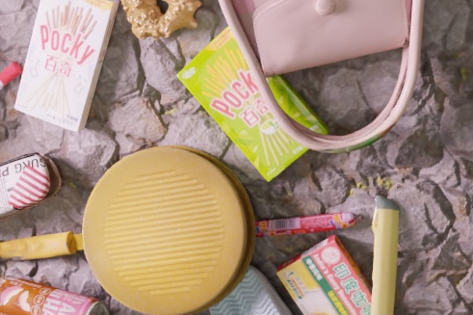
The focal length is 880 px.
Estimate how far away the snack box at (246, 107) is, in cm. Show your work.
Edge pixels: (204, 47), (299, 157)
Real size ≈ 15.7 cm
Size in pixels = √((299 − 204)² + (157 − 47)²) = 145 px
Depth = focal length × real size ÷ size in pixels = 880 × 15.7 ÷ 145 = 95.3 cm
